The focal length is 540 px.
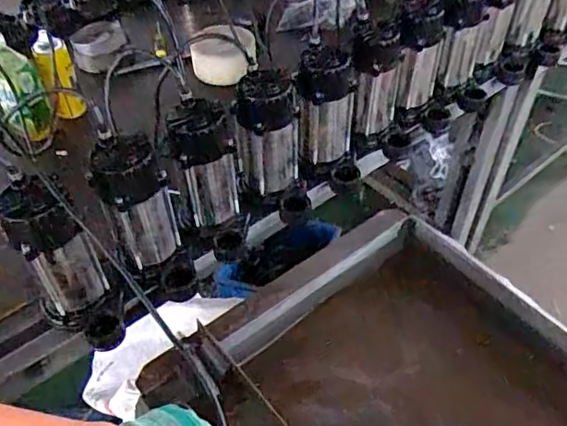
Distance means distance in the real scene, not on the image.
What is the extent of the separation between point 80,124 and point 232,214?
19.26 inches

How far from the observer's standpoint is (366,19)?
0.97 m

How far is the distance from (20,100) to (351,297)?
73.9 cm

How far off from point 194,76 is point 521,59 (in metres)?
0.79

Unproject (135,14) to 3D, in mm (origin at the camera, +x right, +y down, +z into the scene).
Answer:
(-374, -500, 1389)

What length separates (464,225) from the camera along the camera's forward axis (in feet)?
5.19

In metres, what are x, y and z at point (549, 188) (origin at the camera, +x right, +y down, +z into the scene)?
(1.025, -0.092, 2.098)

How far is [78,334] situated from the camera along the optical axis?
31.13 inches

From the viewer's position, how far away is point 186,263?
862 millimetres

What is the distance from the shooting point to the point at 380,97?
1.01 meters

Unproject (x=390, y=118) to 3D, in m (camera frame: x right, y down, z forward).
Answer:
(0.209, -0.184, 1.075)

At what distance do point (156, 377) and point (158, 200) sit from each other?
252 millimetres

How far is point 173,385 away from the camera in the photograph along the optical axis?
2.511ft

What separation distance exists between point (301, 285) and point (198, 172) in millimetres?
252

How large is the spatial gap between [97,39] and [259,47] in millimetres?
377

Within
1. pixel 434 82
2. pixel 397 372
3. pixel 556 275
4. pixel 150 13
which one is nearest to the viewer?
pixel 397 372

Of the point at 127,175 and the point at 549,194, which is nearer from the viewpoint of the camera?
the point at 127,175

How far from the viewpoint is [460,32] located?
1.08 metres

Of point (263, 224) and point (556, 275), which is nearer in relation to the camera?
point (263, 224)

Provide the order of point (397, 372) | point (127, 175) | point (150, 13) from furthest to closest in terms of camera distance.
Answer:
point (150, 13) → point (397, 372) → point (127, 175)

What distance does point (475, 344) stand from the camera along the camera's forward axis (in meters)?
0.86

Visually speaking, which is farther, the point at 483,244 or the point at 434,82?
the point at 483,244

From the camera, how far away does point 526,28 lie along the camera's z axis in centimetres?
125.9
